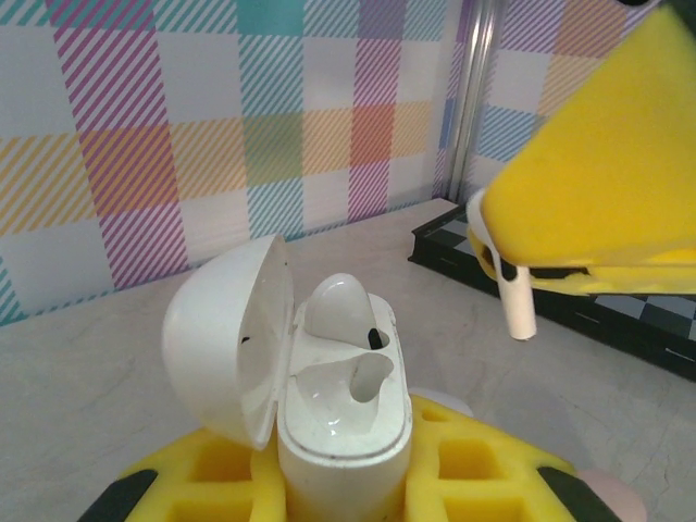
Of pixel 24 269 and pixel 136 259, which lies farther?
pixel 136 259

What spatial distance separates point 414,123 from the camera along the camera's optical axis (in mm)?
709

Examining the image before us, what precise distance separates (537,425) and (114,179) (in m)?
0.46

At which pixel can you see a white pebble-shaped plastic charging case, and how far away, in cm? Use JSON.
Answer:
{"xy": [346, 439], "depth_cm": 5.7}

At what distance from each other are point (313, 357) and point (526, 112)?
743 millimetres

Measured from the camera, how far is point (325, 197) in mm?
642

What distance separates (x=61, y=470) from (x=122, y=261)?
24.9cm

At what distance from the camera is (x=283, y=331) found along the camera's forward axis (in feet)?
0.25

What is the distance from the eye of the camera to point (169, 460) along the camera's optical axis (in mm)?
63

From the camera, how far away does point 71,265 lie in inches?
17.54

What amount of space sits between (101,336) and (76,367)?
0.04 metres

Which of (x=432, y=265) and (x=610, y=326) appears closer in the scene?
(x=610, y=326)

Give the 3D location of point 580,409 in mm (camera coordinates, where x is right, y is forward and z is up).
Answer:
(200, 354, -123)

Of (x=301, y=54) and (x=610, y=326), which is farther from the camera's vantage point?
(x=301, y=54)

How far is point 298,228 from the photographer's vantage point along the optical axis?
63.0cm

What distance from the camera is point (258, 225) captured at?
0.58 meters

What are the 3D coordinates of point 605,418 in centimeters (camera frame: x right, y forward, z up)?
(21.7, 34.8, -12.8)

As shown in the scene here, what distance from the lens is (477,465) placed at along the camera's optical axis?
0.219 feet
